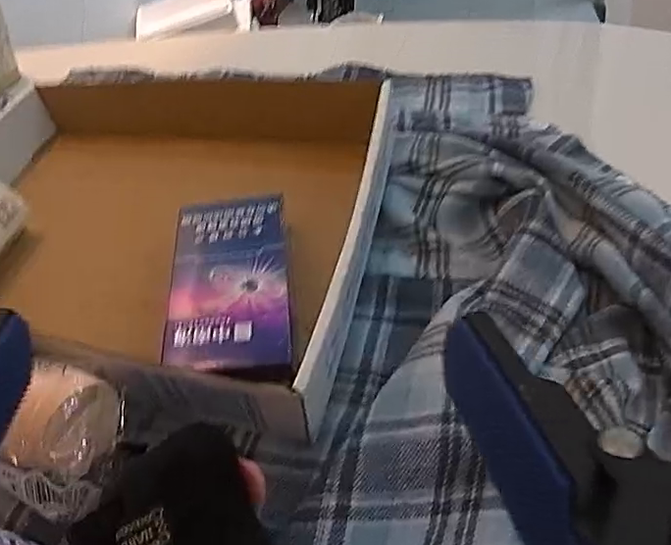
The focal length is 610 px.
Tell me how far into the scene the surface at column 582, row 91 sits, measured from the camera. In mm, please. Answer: Approximately 366 mm.
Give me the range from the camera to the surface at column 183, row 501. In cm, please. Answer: Approximately 16.1 cm.
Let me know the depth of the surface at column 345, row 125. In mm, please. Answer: Approximately 320 mm.
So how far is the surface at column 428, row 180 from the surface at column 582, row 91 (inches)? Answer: Approximately 6.1 in.
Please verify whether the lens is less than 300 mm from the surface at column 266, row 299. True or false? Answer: True.
